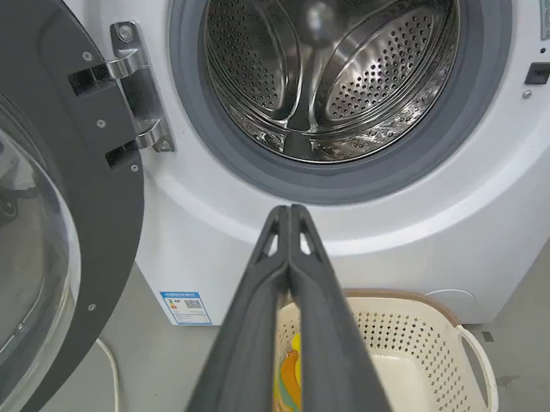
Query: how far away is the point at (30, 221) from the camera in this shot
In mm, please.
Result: 272 millimeters or so.
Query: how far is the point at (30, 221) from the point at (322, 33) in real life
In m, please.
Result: 0.584 meters
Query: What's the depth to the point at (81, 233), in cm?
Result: That's 30.5 centimeters.
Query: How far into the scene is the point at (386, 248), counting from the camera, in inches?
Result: Close to 17.2 inches.
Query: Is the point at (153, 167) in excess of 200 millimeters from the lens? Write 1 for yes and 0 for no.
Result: 1
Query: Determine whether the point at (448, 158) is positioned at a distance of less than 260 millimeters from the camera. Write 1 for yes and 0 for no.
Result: 0
